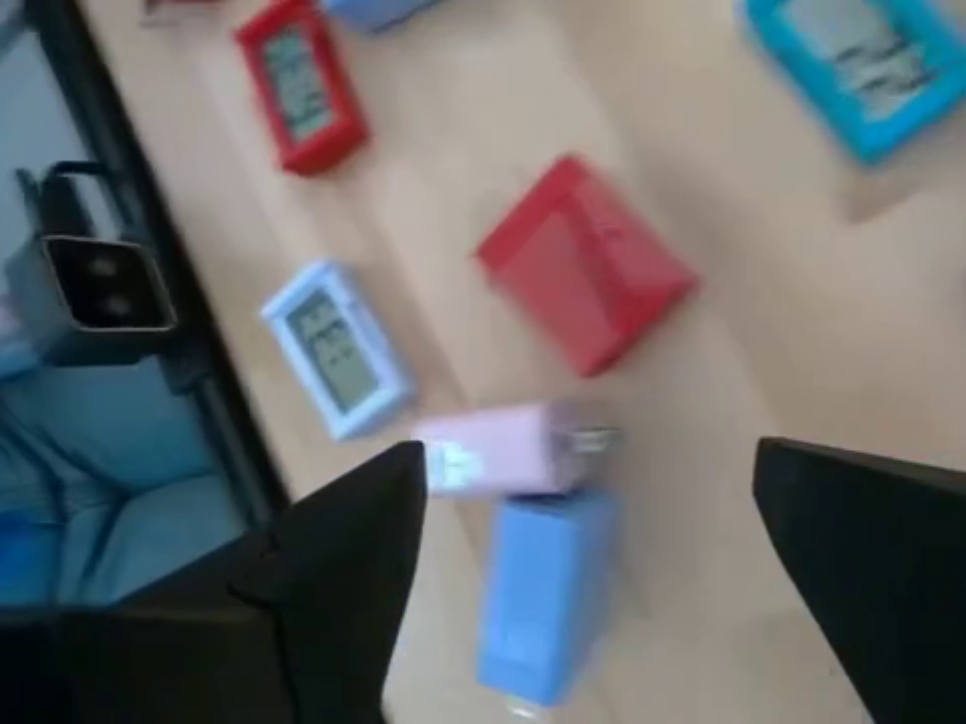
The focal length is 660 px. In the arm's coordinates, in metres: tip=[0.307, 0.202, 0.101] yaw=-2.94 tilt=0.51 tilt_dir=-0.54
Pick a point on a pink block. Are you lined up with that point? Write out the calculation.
Pink block: at (502, 453)
Going straight down, the gripper lands at: (703, 408)
Offset right in the picture ≈ -0.052 m
Offset up in the picture ≈ -0.012 m
Picture right, in the arm's axes = (cos(yaw), sin(yaw)) = (cos(-2.94), sin(-2.94)) = (-0.980, -0.200)
Picture up, in the arm's axes = (-sin(yaw), cos(yaw)) = (0.200, -0.980)
Move = offset right × picture right + offset up × picture up = -0.052 × (-0.980, -0.200) + (-0.012) × (0.200, -0.980) = (0.049, 0.022) m
New position = tip + move = (0.307, 0.202) + (0.049, 0.022) = (0.356, 0.224) m
Length of the move = √(0.049² + 0.022²) = 0.054 m
Lined up (within 0.02 m)? 0.054 ≥ 0.02, so no
